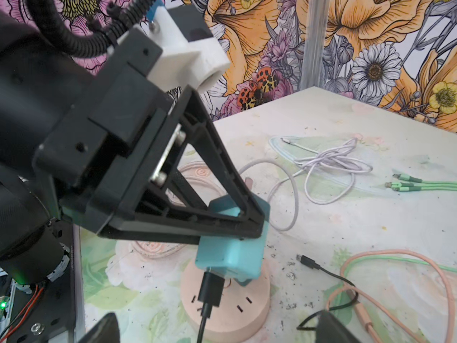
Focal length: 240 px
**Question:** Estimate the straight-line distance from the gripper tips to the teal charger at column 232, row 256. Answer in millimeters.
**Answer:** roughly 40 millimeters

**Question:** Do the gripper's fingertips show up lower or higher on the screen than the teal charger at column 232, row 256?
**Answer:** lower

